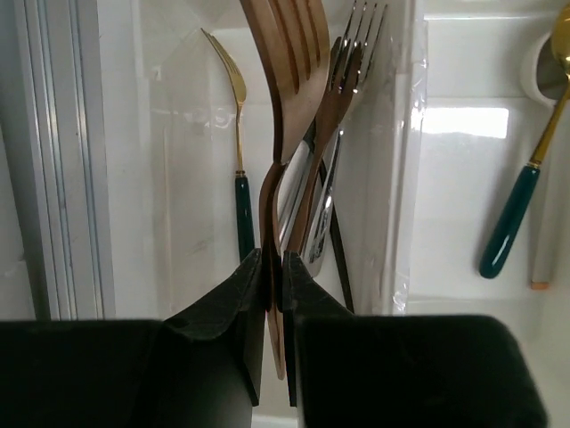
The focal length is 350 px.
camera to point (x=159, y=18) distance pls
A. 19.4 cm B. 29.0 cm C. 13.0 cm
A. 19.4 cm
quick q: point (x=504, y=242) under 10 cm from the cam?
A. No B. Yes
A. No
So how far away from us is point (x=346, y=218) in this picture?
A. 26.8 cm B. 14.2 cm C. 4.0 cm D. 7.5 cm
A. 26.8 cm
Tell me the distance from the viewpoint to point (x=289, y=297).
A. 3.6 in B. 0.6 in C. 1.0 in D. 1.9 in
A. 3.6 in
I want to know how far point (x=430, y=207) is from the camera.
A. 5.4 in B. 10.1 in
B. 10.1 in
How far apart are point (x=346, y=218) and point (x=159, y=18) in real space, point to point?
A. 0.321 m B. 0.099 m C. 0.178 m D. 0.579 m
C. 0.178 m
